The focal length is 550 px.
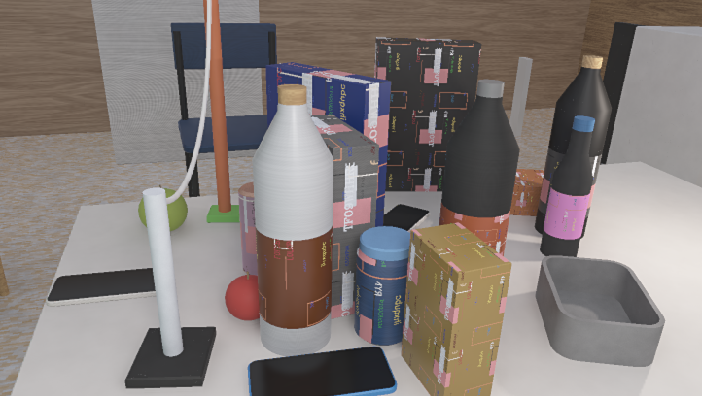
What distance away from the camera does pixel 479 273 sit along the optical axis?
519mm

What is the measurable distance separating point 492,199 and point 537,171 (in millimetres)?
508

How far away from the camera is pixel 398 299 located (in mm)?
646

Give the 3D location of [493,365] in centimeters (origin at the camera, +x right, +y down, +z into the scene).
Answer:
(15.1, 17.8, 57.7)

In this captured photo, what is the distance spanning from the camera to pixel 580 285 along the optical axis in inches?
31.20

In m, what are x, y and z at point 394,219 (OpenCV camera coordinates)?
(0.079, 0.040, 1.002)

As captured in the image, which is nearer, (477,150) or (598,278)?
(477,150)

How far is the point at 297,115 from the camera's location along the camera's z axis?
570 millimetres

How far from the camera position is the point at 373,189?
0.676m

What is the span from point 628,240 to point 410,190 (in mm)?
424

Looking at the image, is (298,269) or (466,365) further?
(298,269)

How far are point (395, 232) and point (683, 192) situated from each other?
865mm

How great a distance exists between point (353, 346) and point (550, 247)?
1.323 feet

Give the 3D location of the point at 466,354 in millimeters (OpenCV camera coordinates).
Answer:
(117, 160, 555)

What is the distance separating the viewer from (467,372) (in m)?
0.565

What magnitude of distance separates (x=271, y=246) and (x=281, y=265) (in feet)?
0.080

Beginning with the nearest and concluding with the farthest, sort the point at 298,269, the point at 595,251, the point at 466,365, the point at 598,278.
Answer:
the point at 466,365, the point at 298,269, the point at 598,278, the point at 595,251

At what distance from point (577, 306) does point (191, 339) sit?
51.8 centimetres

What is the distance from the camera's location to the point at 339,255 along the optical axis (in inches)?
27.25

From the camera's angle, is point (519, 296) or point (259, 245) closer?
point (259, 245)

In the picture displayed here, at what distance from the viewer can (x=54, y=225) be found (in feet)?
7.959

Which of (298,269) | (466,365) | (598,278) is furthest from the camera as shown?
(598,278)

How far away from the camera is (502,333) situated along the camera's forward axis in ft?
2.310
